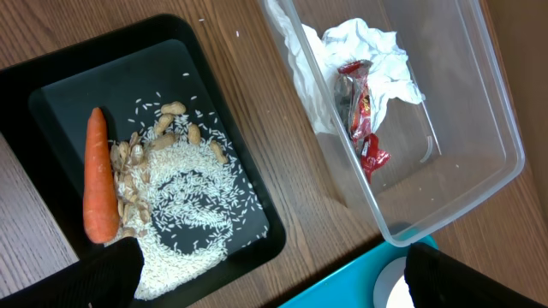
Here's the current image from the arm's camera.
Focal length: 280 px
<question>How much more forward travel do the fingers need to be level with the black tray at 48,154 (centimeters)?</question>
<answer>Roughly 17.6 cm.</answer>
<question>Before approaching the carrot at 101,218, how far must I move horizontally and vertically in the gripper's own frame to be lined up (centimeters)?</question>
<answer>In the tool frame, pointing the fingers straight at the carrot at 101,218 calls for a shift of 16.9 cm to the left and 10.2 cm down.</answer>
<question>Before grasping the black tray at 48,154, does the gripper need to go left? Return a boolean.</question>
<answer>true</answer>
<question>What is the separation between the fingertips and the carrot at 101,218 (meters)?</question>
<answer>Around 0.244 m to the carrot at 101,218.</answer>
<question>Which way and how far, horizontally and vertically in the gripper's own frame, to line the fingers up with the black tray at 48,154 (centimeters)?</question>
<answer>Shift 22.7 cm to the left and 4.9 cm down.</answer>
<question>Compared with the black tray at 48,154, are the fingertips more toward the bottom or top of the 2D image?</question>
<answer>The fingertips are closer to the bottom edge than the black tray at 48,154.</answer>
